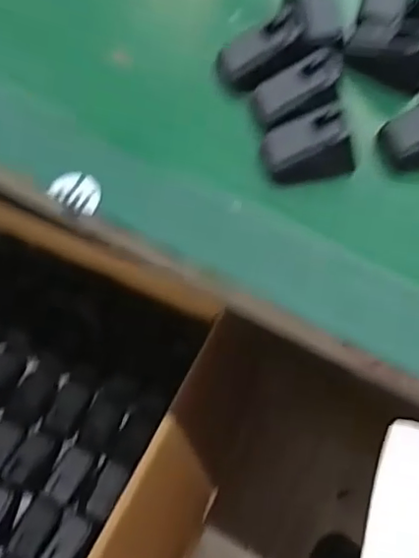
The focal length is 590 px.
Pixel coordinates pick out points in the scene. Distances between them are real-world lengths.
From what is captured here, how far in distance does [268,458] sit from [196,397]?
15.3cm

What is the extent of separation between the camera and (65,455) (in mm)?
711

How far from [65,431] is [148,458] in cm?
11.8

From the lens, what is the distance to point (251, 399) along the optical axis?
795 millimetres

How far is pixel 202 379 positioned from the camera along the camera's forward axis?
75.2 cm

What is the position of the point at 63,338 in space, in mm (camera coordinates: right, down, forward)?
(-180, 73, 755)

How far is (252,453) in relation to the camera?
820mm

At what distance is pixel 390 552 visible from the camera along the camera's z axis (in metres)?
0.37

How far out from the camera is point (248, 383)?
788 millimetres

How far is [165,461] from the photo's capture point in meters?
0.67

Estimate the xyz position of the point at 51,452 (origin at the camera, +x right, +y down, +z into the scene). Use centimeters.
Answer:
(-18.0, 20.1, 70.2)

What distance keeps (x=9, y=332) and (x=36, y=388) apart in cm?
7.6

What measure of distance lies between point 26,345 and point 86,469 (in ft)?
0.55

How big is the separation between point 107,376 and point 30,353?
3.80 inches

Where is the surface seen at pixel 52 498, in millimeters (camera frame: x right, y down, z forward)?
(-173, 245, 678)

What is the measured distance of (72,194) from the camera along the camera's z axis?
0.43 metres

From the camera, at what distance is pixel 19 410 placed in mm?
727
